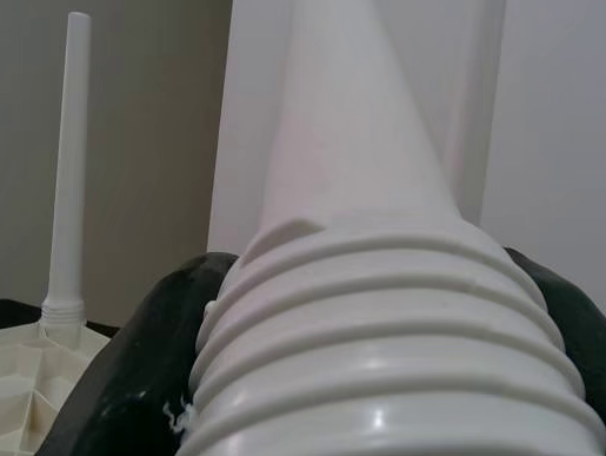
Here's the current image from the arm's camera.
Question: Quick one: depth of the spot at 210,358? Report lengths in millimetres. Digits only.
Answer: 64

Question: Tell me how far into the scene the spot at 413,398 sits, measured from the camera. Report lengths in millimetres. Digits only.
Answer: 54

Question: What's the camera depth reading for the spot at 393,378? Report lengths in millimetres. Digits only.
Answer: 54

